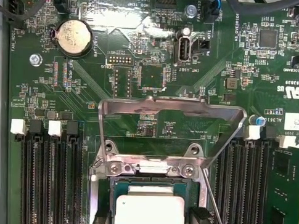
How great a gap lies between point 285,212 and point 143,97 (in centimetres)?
10.9

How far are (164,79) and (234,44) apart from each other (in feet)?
0.167

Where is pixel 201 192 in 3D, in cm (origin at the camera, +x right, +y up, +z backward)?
(3.4, -5.3, -16.1)

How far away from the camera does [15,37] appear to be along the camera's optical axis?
14.7 centimetres

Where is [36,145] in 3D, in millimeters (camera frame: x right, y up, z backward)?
(-70, -21, -148)

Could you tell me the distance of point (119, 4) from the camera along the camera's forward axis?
0.154 metres

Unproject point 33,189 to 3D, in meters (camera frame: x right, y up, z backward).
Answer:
(-0.074, -0.049, -0.149)

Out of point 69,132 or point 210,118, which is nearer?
point 69,132

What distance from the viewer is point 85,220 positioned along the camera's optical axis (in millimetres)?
154

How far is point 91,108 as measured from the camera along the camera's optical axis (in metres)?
0.154

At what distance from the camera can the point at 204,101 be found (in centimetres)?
16.1

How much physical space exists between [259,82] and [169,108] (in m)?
0.063

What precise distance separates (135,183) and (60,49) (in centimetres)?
9.5

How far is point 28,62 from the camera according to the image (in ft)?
0.488

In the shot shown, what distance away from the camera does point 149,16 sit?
0.157 metres

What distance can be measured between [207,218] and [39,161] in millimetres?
105

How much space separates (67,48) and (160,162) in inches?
3.54

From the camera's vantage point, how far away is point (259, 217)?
6.48 inches

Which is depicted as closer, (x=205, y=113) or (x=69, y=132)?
(x=69, y=132)

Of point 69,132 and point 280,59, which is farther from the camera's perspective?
point 280,59

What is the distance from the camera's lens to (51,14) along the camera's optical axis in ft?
0.491
